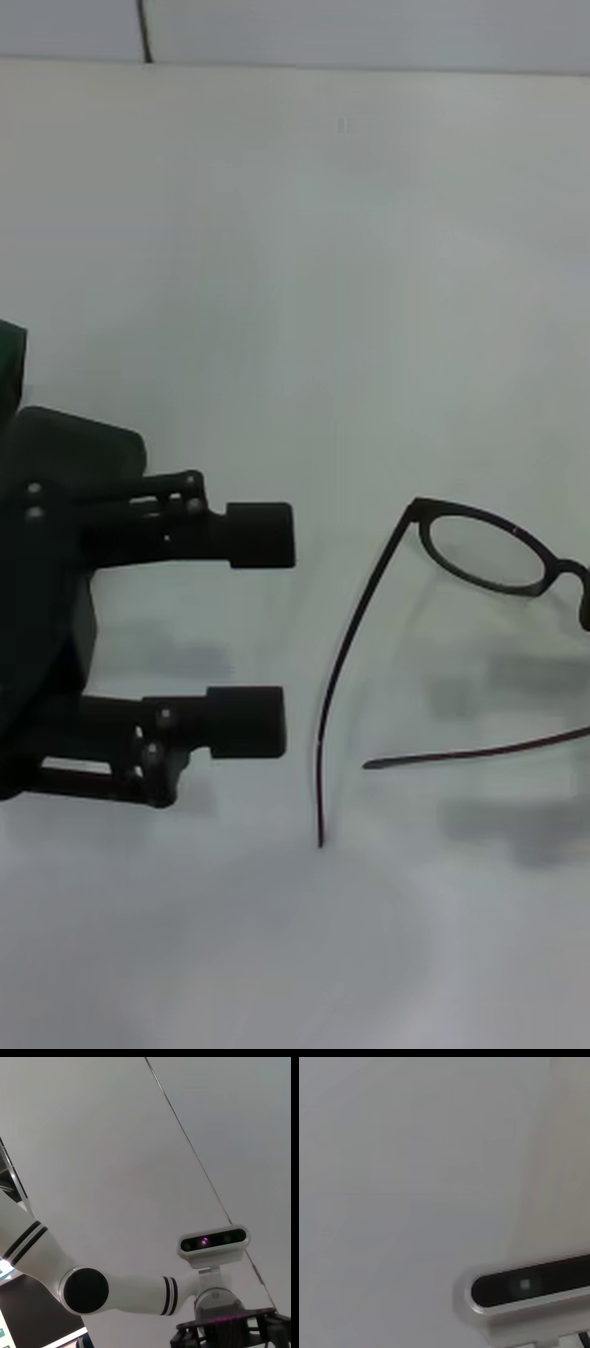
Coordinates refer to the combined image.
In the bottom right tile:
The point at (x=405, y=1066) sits 82.7 centimeters from the camera.
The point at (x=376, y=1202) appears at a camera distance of 81.9 centimeters.
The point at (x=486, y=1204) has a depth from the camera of 81.3 centimeters.
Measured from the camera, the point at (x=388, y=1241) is 81.5 centimeters away.
